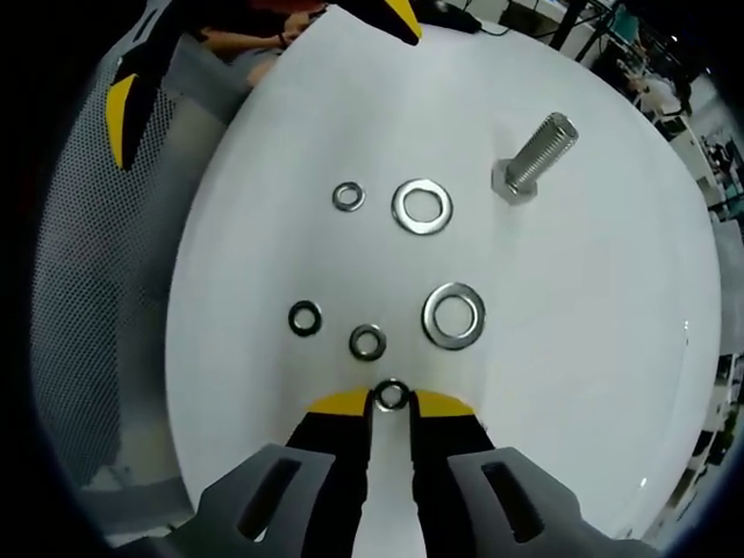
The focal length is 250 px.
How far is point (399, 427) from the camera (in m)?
0.120
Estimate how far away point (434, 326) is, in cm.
12.7
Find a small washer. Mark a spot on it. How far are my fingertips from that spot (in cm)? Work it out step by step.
Where the fingertips would meet: at (388, 397), depth ≈ 12.5 cm
Small washer: at (363, 355), depth ≈ 12.5 cm
Forward = object depth - fingertip depth = 12.5 - 12.5 = 0.0 cm
Right of the fingertips ≈ -1.3 cm
Down from the fingertips ≈ -2.5 cm
Distance = √(forward² + right² + down²) = √(0.0² + (-1.3)² + (-2.5)²) = 2.8 cm
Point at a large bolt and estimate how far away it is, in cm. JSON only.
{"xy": [515, 174], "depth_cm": 12.2}
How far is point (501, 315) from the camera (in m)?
0.129
